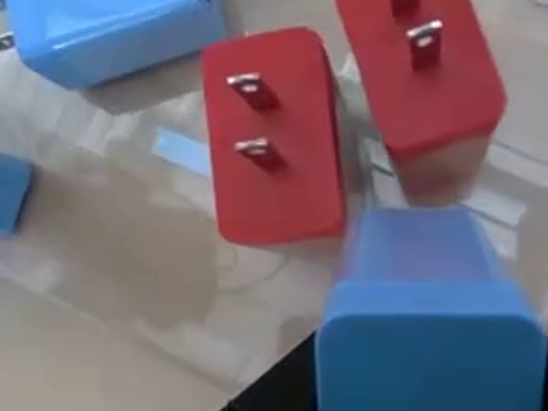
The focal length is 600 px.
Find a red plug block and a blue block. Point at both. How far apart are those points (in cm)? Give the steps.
Red plug block: pixel (406, 8), depth ~ 12.7 cm
Blue block: pixel (430, 334), depth ~ 7.2 cm
Gap across the image ~ 6.2 cm
Depth gap = 12.7 - 7.2 = 5.5 cm
Distance = sqrt(gap across the image**2 + depth gap**2) = sqrt(6.2**2 + 5.5**2) = 8.3 cm
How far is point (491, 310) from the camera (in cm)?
7.3
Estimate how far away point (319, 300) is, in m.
0.19
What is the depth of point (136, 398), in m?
0.19
